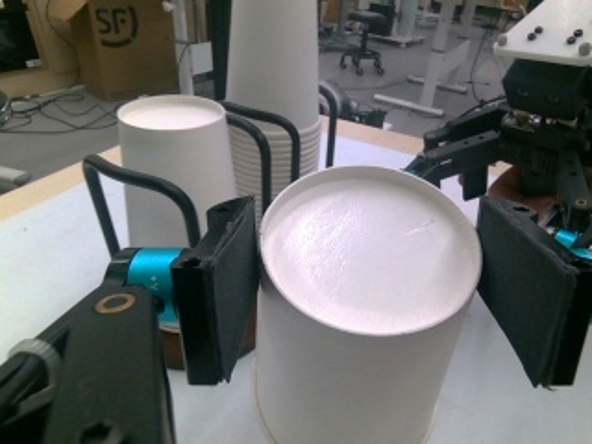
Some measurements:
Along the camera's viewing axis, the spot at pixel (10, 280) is 0.312 metres out.
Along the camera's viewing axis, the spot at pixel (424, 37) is 4.445 metres out.
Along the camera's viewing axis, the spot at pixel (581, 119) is 0.214 metres out.
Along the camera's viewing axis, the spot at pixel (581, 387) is 0.247 metres out.
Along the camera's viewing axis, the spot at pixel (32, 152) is 1.879 metres out.
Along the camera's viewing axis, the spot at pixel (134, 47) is 2.421 metres out.
